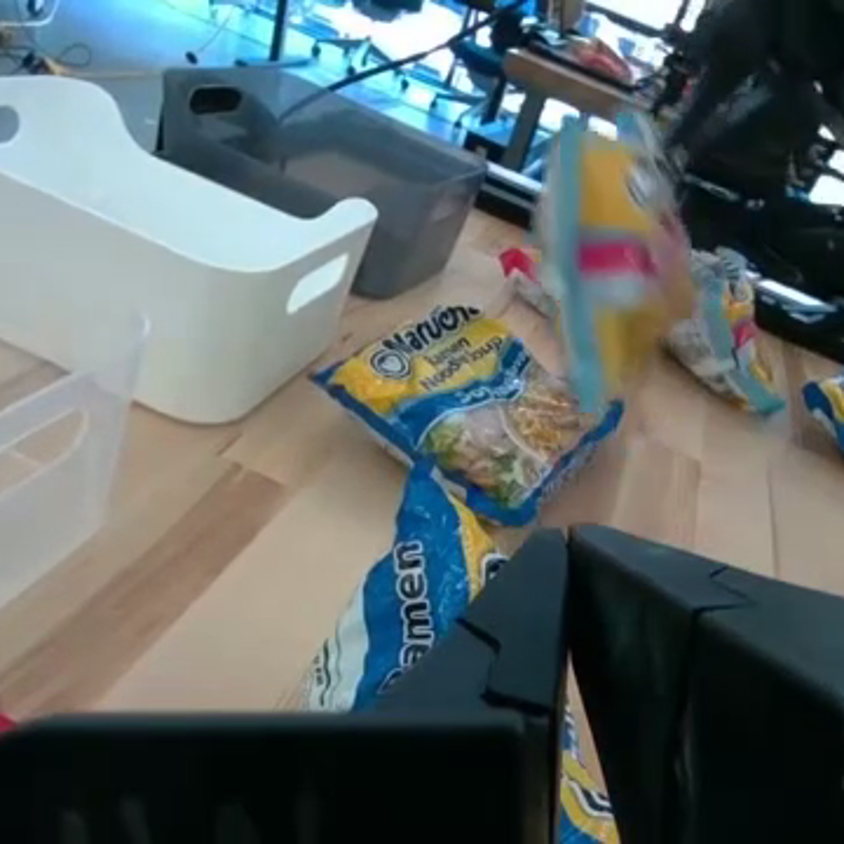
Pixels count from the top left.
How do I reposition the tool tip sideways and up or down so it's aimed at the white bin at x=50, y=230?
left by 0.187 metres, then up by 0.028 metres

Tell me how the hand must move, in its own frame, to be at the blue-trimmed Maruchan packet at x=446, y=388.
left by 0.033 metres, then down by 0.051 metres, then forward by 0.256 metres

